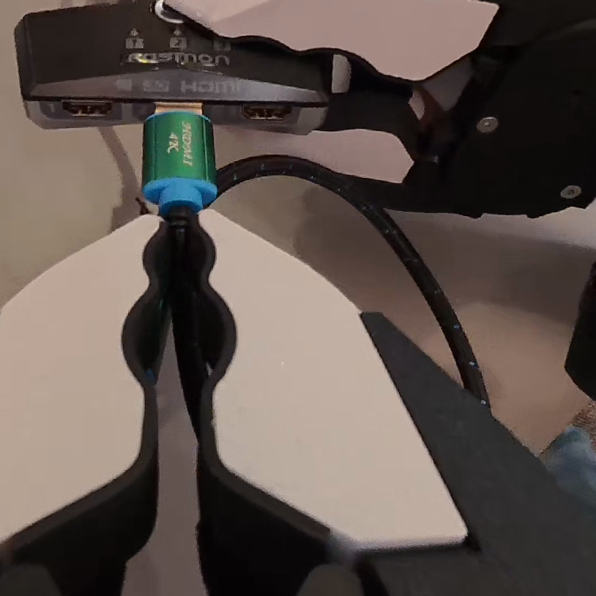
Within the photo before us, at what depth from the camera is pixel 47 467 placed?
67mm

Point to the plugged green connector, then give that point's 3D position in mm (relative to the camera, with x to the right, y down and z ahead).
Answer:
[177,157], at (-32, -36, 145)

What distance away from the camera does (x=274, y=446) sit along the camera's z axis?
75mm

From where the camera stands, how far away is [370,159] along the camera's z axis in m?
0.209

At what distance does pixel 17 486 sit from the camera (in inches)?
2.53

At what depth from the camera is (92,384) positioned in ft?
0.257

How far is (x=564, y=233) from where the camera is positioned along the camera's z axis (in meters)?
0.395

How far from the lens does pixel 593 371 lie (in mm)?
161
